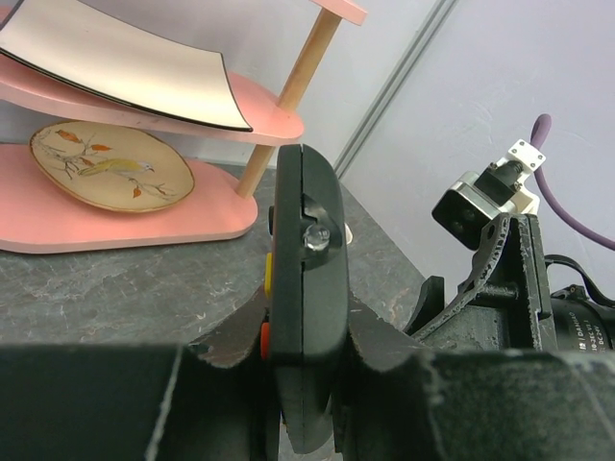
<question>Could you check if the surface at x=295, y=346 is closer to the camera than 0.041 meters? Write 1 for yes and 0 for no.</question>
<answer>0</answer>
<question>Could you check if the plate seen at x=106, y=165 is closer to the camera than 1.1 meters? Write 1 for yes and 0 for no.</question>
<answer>1</answer>
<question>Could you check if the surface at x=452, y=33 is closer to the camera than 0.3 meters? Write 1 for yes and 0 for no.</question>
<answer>0</answer>
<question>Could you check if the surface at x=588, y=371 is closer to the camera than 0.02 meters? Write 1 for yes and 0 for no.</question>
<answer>0</answer>
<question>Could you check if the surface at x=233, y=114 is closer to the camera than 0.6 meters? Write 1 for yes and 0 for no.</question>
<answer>1</answer>
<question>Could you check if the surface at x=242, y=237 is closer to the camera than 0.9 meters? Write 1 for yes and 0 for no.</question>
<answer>1</answer>
